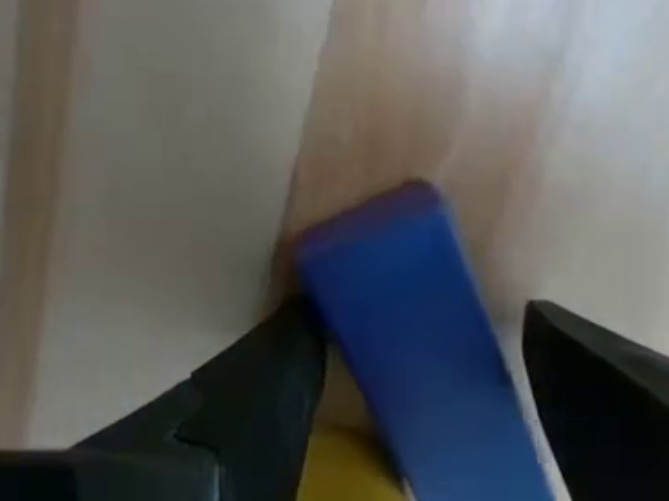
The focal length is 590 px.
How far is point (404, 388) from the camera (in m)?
0.091
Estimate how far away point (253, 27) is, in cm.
8.4
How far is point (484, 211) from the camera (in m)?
0.101
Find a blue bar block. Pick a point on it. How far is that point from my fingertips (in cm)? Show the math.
Where the fingertips would meet: at (430, 327), depth ~ 10.9 cm
Blue bar block: at (386, 276), depth ~ 8.5 cm
Ahead = object depth - fingertip depth = 8.5 - 10.9 = -2.4 cm
Right of the fingertips ~ -0.9 cm
Down from the fingertips ~ -1.1 cm
Total distance = sqrt(ahead**2 + right**2 + down**2) = sqrt((-2.4)**2 + (-0.9)**2 + (-1.1)**2) = 2.8 cm
